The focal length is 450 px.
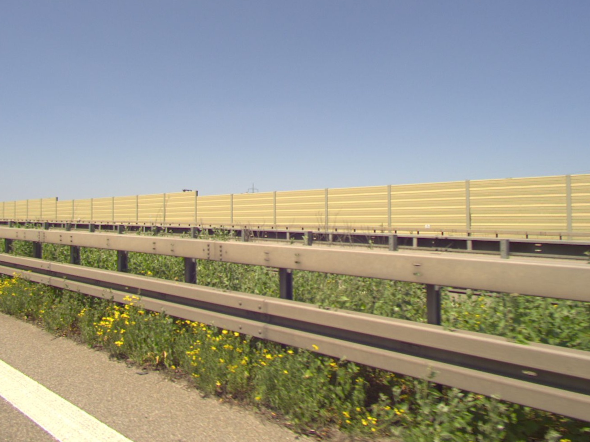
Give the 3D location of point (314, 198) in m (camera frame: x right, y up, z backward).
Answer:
(1.44, 1.66, -33.64)

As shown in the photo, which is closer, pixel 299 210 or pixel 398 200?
pixel 398 200

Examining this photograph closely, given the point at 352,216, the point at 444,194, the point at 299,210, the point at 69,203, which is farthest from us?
the point at 69,203

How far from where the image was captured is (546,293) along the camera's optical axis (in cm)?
256

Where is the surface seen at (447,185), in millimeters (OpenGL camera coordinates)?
(9165, 2106, -27535)

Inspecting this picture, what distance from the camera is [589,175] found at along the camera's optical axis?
76.3 ft

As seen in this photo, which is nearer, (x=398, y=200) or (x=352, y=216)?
(x=398, y=200)

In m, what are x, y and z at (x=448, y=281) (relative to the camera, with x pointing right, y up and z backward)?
(0.95, -0.36, -2.87)

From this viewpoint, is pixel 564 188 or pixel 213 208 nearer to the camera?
pixel 564 188

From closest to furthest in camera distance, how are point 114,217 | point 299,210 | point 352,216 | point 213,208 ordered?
point 352,216 → point 299,210 → point 213,208 → point 114,217

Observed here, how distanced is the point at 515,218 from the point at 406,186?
659cm

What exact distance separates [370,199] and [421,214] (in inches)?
143

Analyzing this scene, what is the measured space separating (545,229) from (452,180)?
5.45 meters

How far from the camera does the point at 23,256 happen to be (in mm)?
8643

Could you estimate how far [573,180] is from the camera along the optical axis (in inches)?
933

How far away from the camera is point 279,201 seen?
3576cm

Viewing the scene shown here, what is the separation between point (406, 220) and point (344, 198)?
4.80m

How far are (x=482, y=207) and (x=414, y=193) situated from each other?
412cm

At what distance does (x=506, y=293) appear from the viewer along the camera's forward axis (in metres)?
2.70

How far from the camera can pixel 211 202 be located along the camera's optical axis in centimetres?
4081

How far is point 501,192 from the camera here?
84.4 feet

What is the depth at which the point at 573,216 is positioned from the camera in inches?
933

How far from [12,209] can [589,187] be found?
251ft
